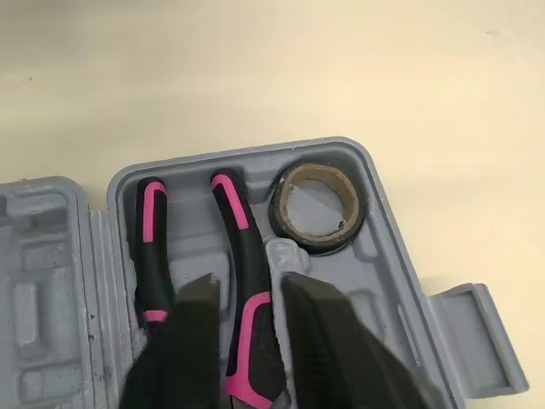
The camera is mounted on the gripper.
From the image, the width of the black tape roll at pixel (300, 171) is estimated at 4.1cm.
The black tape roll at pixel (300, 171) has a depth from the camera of 18.3cm.
